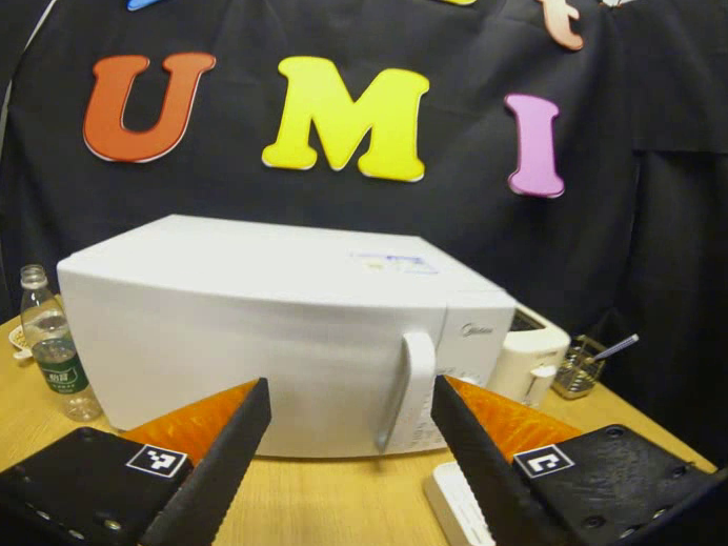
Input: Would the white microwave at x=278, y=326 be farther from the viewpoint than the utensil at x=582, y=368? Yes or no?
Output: no
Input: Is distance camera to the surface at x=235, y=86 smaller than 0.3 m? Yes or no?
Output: no
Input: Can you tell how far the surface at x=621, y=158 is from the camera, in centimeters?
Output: I'd estimate 71.4 cm.
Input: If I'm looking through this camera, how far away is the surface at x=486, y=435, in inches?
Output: 3.8 in.
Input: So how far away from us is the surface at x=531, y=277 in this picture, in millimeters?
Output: It's about 776 mm away.
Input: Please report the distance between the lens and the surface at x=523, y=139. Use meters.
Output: Estimated at 0.692 m.
